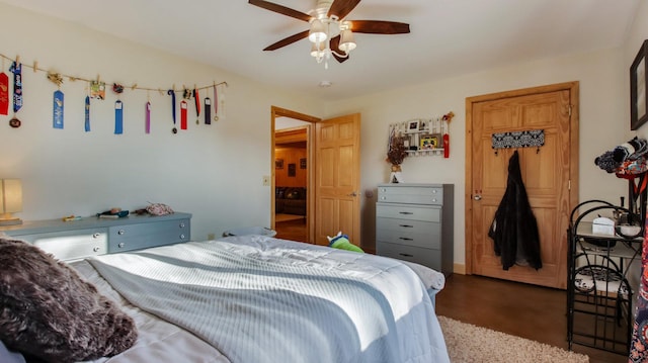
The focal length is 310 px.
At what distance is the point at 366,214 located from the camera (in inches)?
179

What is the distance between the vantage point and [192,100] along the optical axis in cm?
323

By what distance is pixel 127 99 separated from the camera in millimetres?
2768

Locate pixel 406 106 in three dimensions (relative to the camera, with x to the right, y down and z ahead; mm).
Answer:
(1084, -984, 4137)

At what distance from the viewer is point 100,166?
8.60ft

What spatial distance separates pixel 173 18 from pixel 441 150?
3068 mm

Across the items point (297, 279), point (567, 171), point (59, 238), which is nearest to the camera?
point (297, 279)

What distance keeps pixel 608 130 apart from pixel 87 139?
180 inches

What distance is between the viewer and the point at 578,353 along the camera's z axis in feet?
6.40

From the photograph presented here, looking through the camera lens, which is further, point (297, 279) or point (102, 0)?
point (102, 0)

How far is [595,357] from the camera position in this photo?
192cm

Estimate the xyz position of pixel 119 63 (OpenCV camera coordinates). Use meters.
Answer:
(-1.77, -1.03, 2.73)

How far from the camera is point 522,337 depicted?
216 cm

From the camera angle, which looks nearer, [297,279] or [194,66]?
[297,279]

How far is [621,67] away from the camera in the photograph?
286 cm

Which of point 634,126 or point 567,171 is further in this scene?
point 567,171

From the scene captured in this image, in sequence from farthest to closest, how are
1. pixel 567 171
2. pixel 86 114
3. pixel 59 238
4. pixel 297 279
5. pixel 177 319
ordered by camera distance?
pixel 567 171
pixel 86 114
pixel 59 238
pixel 297 279
pixel 177 319

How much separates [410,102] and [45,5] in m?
3.63

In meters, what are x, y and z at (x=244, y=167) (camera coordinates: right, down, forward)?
(-0.94, -0.17, 3.72)

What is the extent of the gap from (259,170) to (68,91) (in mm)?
1960

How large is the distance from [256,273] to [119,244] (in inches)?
63.1

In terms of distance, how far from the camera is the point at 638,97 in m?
2.28

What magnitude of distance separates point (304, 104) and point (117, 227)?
292cm
